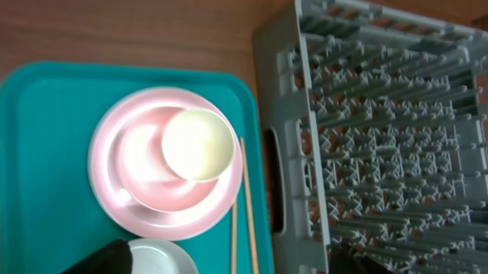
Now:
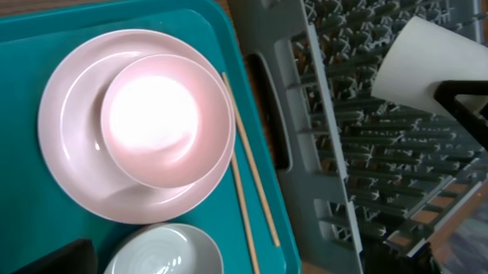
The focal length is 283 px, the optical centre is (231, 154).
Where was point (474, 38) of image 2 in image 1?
[480, 164]
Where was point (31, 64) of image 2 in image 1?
[104, 97]
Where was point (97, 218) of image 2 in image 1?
[109, 221]
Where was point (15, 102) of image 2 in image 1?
[83, 118]
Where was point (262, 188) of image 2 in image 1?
[254, 245]
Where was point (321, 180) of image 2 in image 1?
[308, 246]
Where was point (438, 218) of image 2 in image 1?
out of view
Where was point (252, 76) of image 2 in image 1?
[265, 147]
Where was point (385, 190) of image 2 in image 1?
out of view
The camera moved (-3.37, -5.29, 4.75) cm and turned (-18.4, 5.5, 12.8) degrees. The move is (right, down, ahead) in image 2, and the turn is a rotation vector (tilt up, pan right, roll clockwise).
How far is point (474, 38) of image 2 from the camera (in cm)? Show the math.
Same point in image 1: (480, 164)
Lens distortion: small
Corrected for the turn = (480, 164) rotated by (18.4, -5.5, -12.8) degrees = (437, 21)
Parallax in x = 437 - 474 = -37 px
Pixels from centre = 437 - 231 = 206 px
Depth = (focal length * move right - pixels from centre * move ahead) / parallax = (283 * (-3.37) - 206 * 4.75) / (-37) = (-953.71 - 978.5) / (-37) = -1932.21 / (-37) = 52.2 cm
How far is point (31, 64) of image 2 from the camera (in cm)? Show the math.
Same point in image 1: (104, 97)
Lens distortion: small
Corrected for the turn = (104, 97) rotated by (18.4, -5.5, -12.8) degrees = (30, 27)
Parallax in y = 27 - 64 = -37 px
Pixels from centre = 27 - 154 = -127 px
Depth = (focal length * move down - pixels from centre * move ahead) / parallax = (283 * (-5.29) - (-127) * 4.75) / (-37) = (-1497.07 - (-603.25)) / (-37) = -893.82 / (-37) = 24.2 cm
